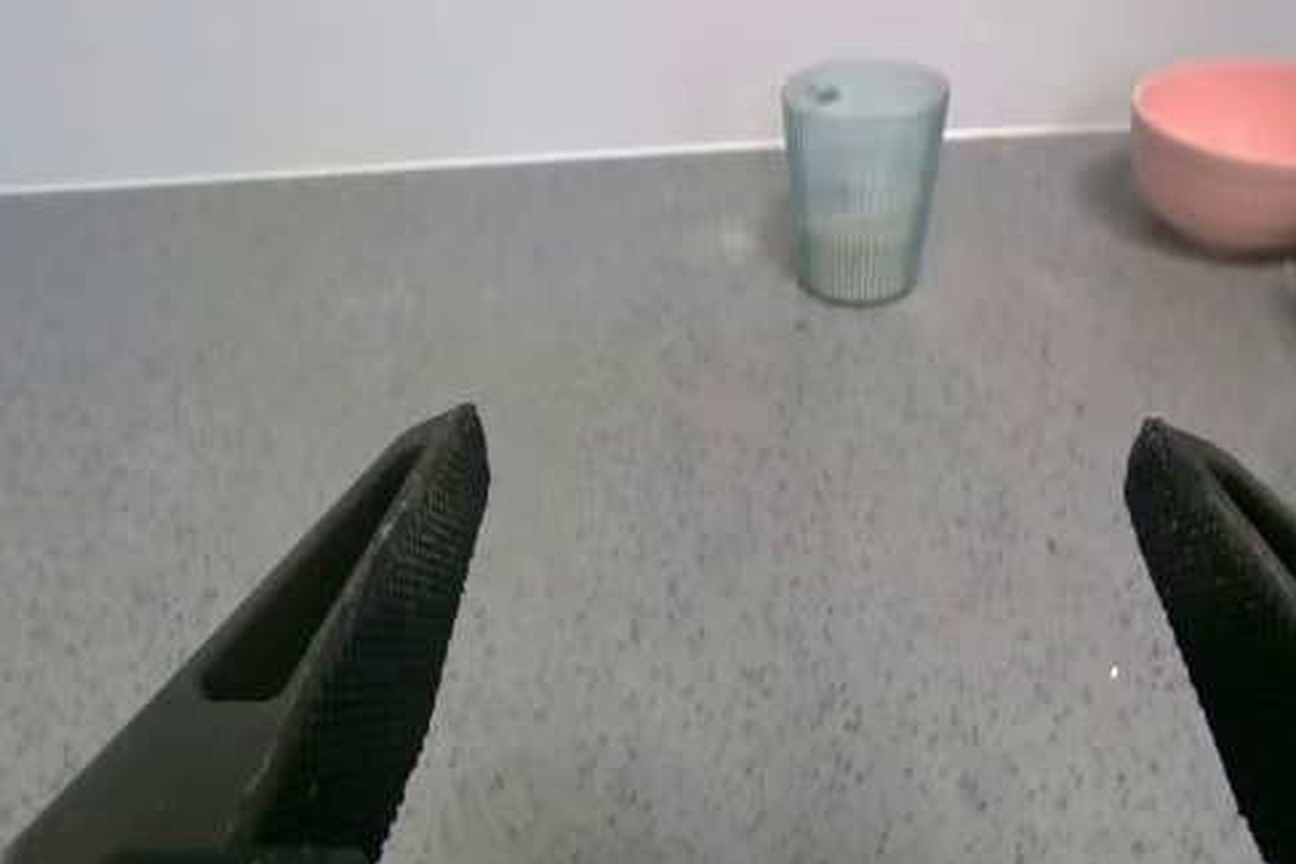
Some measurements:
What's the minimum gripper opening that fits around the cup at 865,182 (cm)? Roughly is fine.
7
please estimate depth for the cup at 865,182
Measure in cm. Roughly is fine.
43
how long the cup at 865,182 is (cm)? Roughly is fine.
14
